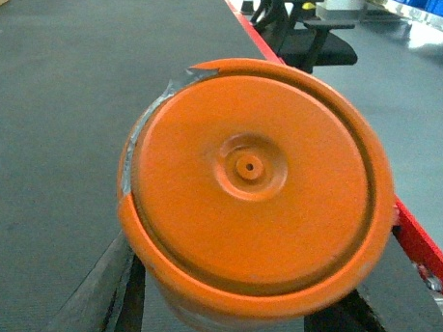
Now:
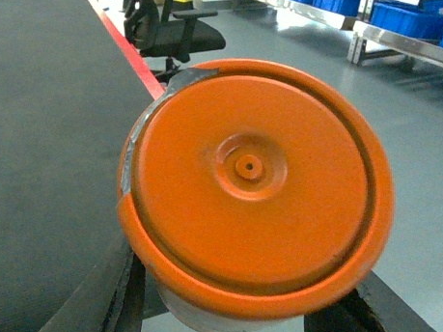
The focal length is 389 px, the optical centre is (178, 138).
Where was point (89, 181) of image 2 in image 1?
hidden
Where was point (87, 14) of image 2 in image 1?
[226, 19]
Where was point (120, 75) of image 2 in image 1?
hidden
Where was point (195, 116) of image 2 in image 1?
moved
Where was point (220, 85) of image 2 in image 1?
moved
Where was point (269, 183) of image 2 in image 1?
moved
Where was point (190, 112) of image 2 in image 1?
moved
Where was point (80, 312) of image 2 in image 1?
on the gripper
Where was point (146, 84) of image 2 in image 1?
hidden
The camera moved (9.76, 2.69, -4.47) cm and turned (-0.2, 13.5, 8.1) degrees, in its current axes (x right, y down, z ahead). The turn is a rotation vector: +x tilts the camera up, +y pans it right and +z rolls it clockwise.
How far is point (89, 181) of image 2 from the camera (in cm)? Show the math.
Same point in image 1: hidden, so can't triangulate
Depth: about 47.0 cm
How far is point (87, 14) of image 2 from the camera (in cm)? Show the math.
Same point in image 1: (226, 19)
Lens distortion: small
Corrected for the turn = (226, 19) rotated by (0.2, -13.5, -8.1) degrees = (117, 18)
Disparity in x = 117 - 87 = 30 px
Pixels from centre = 117 - 178 = -61 px
Depth = (focal length * move right - pixels from centre * move ahead) / disparity = (389 * 9.76 - (-61) * (-4.47)) / 30 = (3796.64 - 272.67) / 30 = 3523.97 / 30 = 117.5 cm
